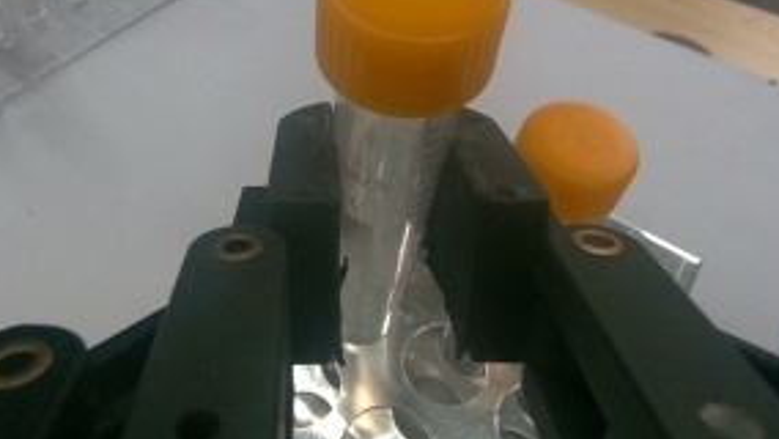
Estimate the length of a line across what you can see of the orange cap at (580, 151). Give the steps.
Physical size: about 2.1 cm
Edges: (553, 104), (611, 206)
Apparent size = sqrt((611 - 553)^2 + (206 - 104)^2) = 117 px
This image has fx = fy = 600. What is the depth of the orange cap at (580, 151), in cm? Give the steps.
Depth = focal length * physical size / apparent size = 600 * 2.1 / 117 = 10.8 cm
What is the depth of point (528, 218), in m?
0.077
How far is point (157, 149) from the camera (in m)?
0.276
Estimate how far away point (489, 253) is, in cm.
7.9
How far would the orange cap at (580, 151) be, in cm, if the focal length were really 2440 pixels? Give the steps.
Depth = focal length * physical size / apparent size = 2440 * 2.1 / 117 = 43.8 cm
